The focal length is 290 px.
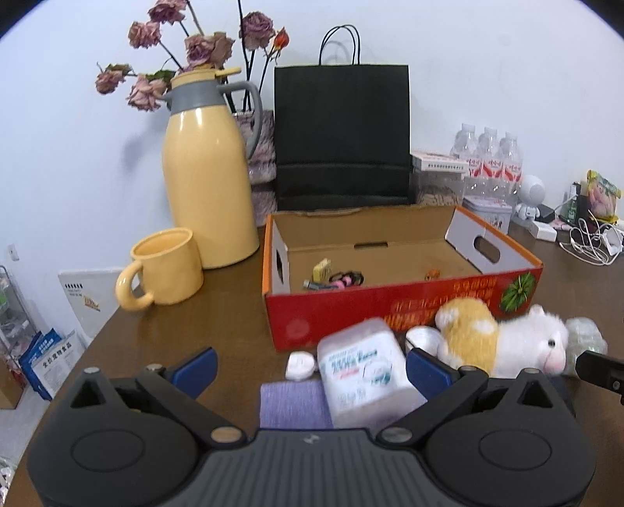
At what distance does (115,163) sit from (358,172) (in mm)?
667

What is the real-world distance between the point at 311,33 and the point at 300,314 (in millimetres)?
599

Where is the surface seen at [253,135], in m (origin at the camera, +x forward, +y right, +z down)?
(0.384, -0.087, -0.217)

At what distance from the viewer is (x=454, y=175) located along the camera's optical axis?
1.554ft

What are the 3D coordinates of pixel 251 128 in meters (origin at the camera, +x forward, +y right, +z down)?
(0.476, -0.114, -0.285)

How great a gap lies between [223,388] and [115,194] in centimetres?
74.5

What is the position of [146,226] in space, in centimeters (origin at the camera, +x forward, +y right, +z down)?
(72.3, -47.8, -16.0)

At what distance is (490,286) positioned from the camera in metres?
0.270

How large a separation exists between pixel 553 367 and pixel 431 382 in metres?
0.139

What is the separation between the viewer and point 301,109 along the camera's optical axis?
469 mm

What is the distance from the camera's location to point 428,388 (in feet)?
0.371

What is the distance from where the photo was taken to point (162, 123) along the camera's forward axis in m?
0.577

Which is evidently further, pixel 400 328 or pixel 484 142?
pixel 484 142

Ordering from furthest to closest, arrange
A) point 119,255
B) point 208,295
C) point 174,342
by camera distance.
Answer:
point 119,255 → point 208,295 → point 174,342

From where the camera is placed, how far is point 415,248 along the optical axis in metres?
0.472

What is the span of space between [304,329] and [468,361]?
14.9cm

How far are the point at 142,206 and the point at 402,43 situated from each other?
2.563 ft

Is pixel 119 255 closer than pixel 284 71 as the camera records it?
No

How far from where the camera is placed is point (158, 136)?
59.3cm

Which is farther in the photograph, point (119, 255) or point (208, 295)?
point (119, 255)

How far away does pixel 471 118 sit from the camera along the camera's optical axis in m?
0.524

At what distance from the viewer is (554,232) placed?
0.484 meters

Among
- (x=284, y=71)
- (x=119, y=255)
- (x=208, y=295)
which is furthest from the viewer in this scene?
(x=119, y=255)
